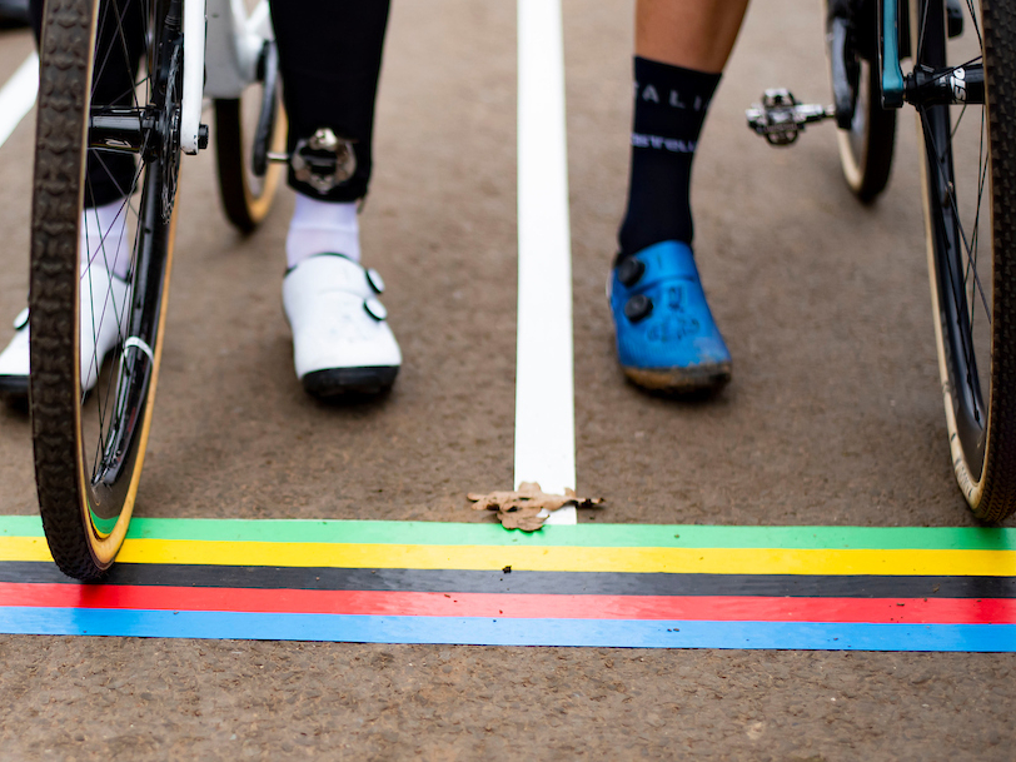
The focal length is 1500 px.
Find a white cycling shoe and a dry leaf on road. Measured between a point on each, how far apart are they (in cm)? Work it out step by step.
White cycling shoe: pixel (104, 337), depth ~ 132.3 cm
Dry leaf on road: pixel (528, 504), depth ~ 121.2 cm
Gap across the image ~ 38.6 cm
Depth gap = 132.3 - 121.2 = 11.1 cm
Straight-line distance = sqrt(gap across the image**2 + depth gap**2) = sqrt(38.6**2 + 11.1**2) = 40.2 cm
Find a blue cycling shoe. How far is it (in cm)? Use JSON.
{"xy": [666, 323], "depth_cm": 133.4}
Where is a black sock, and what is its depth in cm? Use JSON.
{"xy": [663, 153], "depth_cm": 136.5}
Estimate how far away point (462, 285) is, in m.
1.511
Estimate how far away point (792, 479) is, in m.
1.232
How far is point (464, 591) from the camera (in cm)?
112.6
